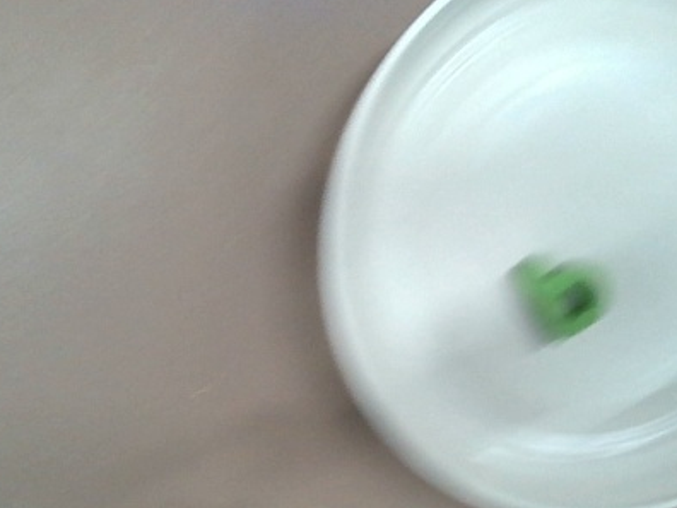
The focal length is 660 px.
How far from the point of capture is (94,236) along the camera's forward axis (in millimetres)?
231

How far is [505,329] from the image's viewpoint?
237 mm

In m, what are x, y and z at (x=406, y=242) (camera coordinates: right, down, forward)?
(0.023, -0.004, 0.228)

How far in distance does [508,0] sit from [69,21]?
14.0 cm

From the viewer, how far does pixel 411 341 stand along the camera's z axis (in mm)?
231

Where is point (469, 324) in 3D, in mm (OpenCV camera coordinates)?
(47, 25, 235)

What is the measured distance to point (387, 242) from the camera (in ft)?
0.741

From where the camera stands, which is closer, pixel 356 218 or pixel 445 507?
pixel 356 218

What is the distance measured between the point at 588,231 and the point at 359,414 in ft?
0.350

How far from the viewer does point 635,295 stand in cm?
23.9

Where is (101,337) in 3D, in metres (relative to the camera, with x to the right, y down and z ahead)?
(-0.084, 0.030, 0.235)

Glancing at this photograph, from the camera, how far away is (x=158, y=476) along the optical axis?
0.798 ft

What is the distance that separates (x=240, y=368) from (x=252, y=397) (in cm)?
1.2

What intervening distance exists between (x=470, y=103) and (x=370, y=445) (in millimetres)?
129

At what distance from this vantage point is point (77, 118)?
0.225 meters

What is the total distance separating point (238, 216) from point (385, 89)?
0.066m

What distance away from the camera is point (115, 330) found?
0.771 ft

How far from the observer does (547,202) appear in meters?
0.233

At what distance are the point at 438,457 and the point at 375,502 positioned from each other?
0.040m

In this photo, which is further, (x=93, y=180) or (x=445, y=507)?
(x=445, y=507)
